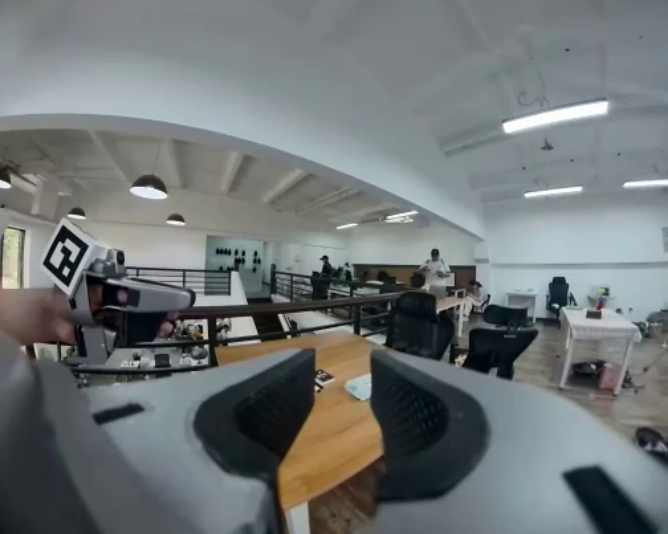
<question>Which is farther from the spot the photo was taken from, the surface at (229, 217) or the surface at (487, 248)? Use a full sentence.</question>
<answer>In terms of distance to the camera, between the surface at (229, 217) and the surface at (487, 248) the larger belongs to the surface at (229, 217).</answer>
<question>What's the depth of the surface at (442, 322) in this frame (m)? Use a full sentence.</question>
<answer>The estimated depth of the surface at (442, 322) from the camera is 1.15 m.</answer>
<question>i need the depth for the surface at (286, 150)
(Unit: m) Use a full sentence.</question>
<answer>The camera depth at the surface at (286, 150) is 1.38 m.</answer>
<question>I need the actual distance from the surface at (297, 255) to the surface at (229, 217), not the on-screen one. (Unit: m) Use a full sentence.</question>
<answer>The surface at (297, 255) and the surface at (229, 217) sit about 2.63 m from each other.</answer>
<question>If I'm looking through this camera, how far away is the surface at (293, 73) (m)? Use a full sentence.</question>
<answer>From the viewpoint of this photo, the surface at (293, 73) is 1.34 m away.</answer>
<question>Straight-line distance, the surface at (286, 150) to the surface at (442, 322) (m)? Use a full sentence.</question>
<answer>The Euclidean distance from the surface at (286, 150) to the surface at (442, 322) measures 1.65 m.</answer>
